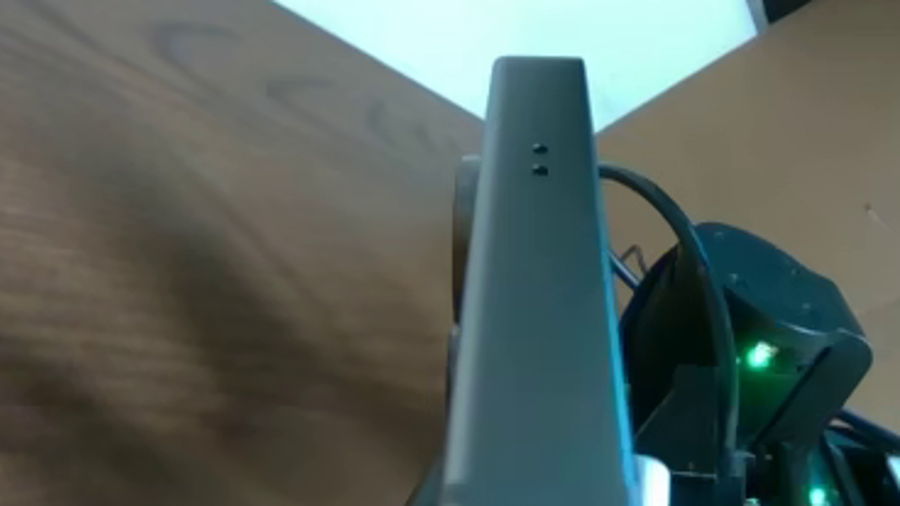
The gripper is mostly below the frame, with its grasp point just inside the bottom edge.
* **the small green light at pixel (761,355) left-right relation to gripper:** Right.
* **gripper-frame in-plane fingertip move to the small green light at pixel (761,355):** Right by 6.6 cm and down by 7.1 cm.
